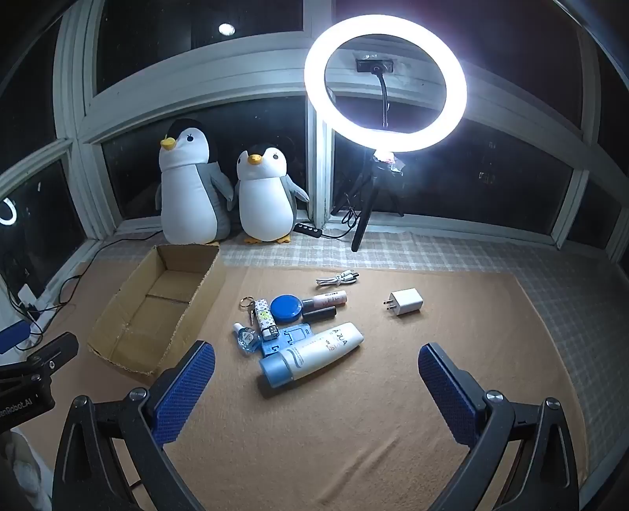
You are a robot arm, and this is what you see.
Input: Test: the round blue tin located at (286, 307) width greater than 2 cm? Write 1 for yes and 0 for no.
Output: 1
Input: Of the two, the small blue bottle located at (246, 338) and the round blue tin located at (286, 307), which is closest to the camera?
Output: The small blue bottle
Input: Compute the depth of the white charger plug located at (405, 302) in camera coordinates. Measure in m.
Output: 0.368 m
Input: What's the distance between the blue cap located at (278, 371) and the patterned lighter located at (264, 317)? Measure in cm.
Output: 10.0 cm
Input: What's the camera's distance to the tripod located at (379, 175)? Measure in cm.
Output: 45.1 cm
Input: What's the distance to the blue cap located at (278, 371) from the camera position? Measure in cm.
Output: 27.6 cm
